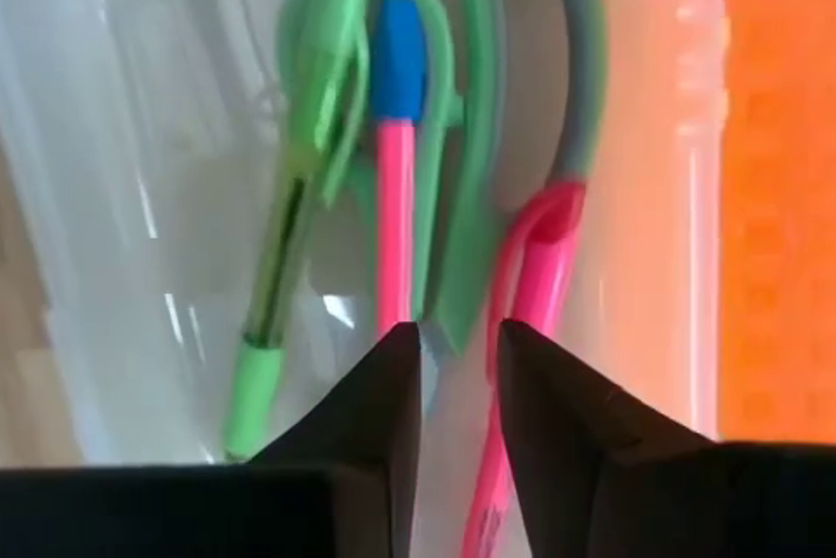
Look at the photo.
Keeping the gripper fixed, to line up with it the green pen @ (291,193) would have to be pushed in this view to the right.
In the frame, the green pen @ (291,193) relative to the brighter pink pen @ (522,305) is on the left.
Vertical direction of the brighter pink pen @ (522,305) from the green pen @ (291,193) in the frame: down
